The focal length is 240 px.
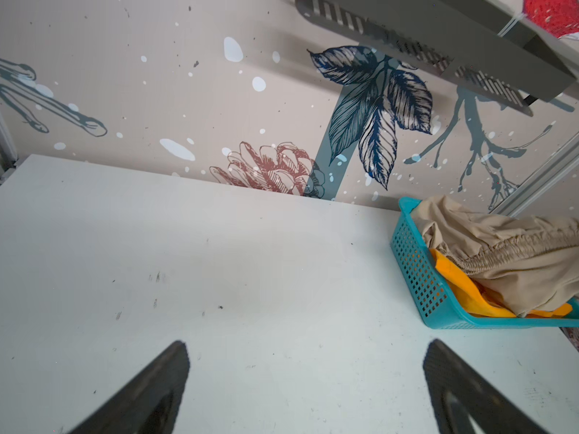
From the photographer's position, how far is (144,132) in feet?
1.52

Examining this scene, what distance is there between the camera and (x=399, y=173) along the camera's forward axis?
61.3 cm

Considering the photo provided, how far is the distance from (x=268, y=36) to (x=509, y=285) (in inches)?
20.85

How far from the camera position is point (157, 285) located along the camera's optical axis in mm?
362

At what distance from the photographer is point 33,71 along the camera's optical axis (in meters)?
0.38

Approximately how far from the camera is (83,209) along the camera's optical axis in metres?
0.41

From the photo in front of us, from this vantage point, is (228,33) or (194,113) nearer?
(228,33)

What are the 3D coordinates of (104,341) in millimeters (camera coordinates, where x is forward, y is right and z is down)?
(304, -213, 136)

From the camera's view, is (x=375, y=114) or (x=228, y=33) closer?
(x=228, y=33)

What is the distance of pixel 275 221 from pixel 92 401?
1.126 ft

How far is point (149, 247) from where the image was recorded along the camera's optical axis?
39.5cm

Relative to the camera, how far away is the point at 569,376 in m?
0.47

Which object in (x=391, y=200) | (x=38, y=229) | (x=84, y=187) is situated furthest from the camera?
(x=391, y=200)

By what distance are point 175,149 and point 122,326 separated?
0.996ft

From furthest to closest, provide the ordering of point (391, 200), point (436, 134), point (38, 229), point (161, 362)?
point (391, 200) → point (436, 134) → point (38, 229) → point (161, 362)

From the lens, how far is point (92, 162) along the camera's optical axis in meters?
0.48

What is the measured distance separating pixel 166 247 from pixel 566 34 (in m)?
0.81

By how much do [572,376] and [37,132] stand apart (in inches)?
42.95

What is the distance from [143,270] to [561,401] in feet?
2.46

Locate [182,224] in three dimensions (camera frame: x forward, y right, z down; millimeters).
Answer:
(440, -184, 11)

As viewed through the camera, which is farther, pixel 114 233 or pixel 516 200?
pixel 516 200

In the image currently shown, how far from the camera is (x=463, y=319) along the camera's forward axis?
352 mm

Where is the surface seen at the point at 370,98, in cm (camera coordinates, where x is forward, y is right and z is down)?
(47.3, 16.1, -22.1)
